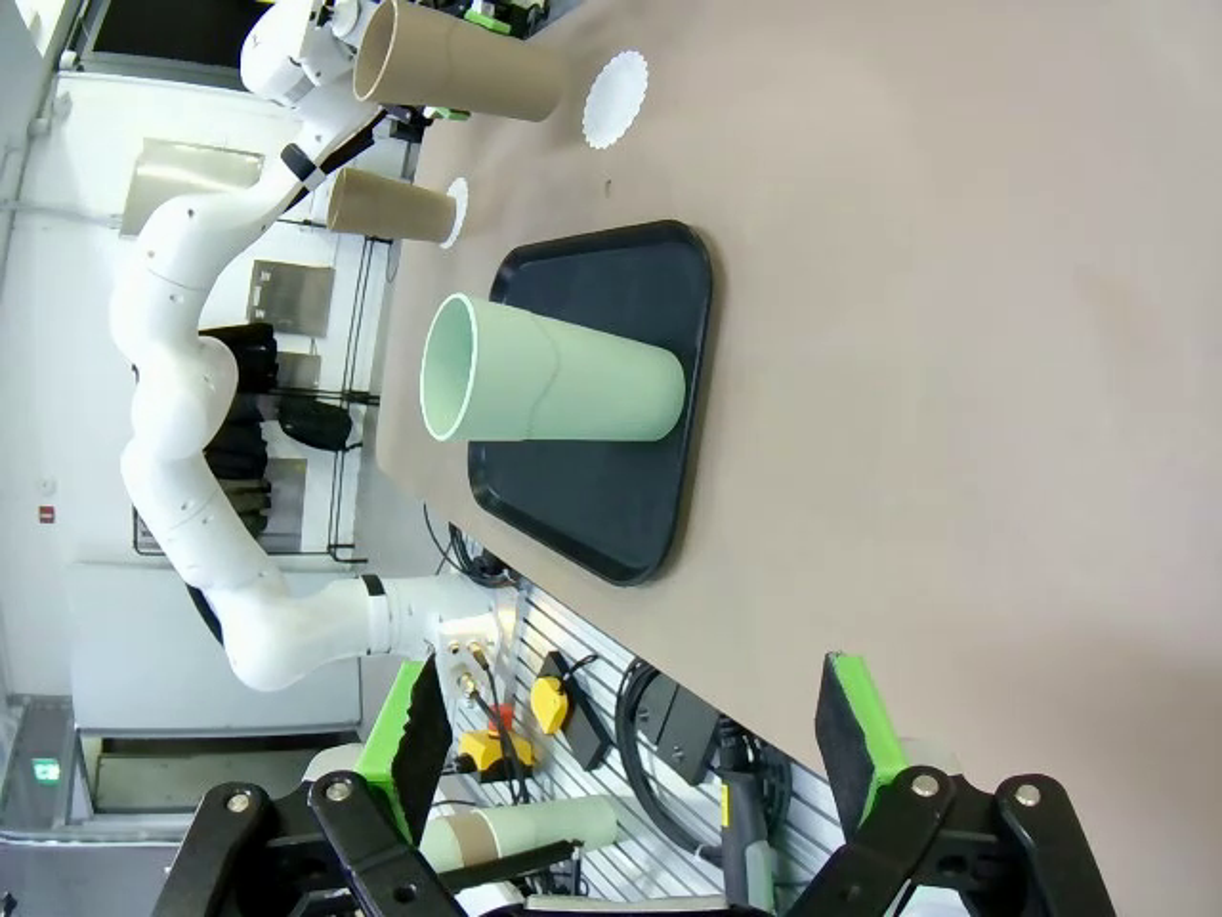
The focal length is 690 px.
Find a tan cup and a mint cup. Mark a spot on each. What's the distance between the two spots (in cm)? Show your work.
Tan cup: pixel (422, 56), depth ≈ 43.3 cm
Mint cup: pixel (510, 373), depth ≈ 37.7 cm
Gap across the image ≈ 26.8 cm
Depth gap = 43.3 - 37.7 = 5.6 cm
Straight-line distance = √(gap across the image² + depth gap²) = √(26.8² + 5.6²) = 27.4 cm
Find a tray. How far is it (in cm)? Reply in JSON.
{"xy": [600, 501], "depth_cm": 54.5}
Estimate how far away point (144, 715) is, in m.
3.82
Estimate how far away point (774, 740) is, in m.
0.39
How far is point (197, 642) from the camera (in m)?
3.96
